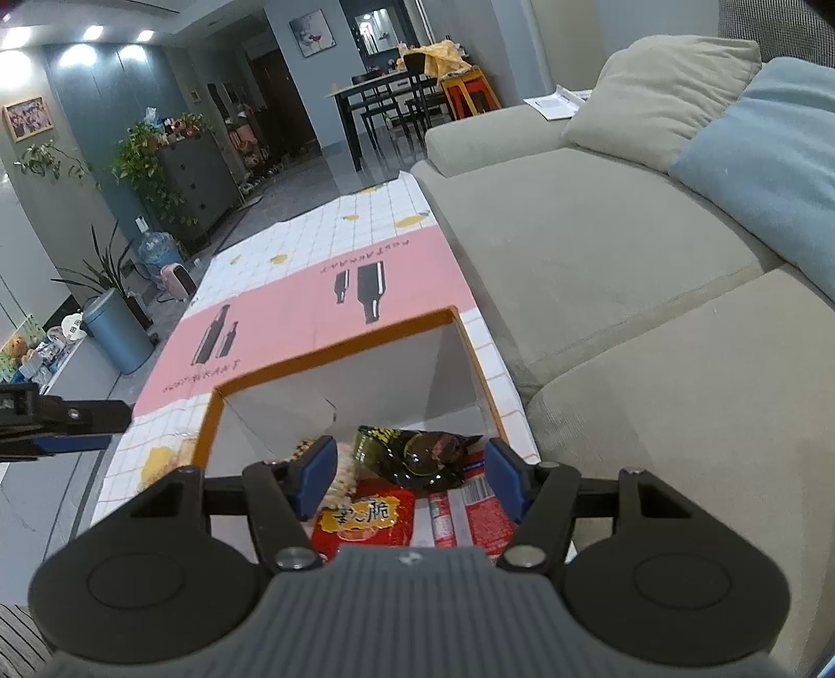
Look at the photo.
What's the biggest dimension of the dark packet near x=416, y=460? Roughly is fine. Answer in a sentence.
Answer: The real-world length of the dark packet near x=416, y=460 comes to approximately 8 cm.
Who's closer to the camera, the orange-rimmed white cardboard box near x=413, y=373 or the red snack packet near x=378, y=519? Answer in a sentence.
Answer: Checking the orange-rimmed white cardboard box near x=413, y=373 against the red snack packet near x=378, y=519, the one with less depth is the red snack packet.
Could you estimate how far the blue bin is from the camera? Roughly is fine. Answer in a sentence.
Answer: The camera sees the blue bin at a depth of 145 cm.
Q: distance between the red snack packet near x=378, y=519 and the orange-rimmed white cardboard box near x=413, y=373? Roughly is fine. Answer in a sentence.
Answer: The segment joining the red snack packet near x=378, y=519 and the orange-rimmed white cardboard box near x=413, y=373 has a length of 12 cm.
What's the depth of the dark packet near x=416, y=460 in this frame? Roughly is fine. Answer in a sentence.
Answer: From the lens, the dark packet near x=416, y=460 is about 29 cm away.
How far is it from the blue bin near x=108, y=318 over to the dark packet near x=416, y=460? Roughly is fine. Answer in a sentence.
Answer: The 3D distance between the blue bin near x=108, y=318 and the dark packet near x=416, y=460 comes to 187 cm.
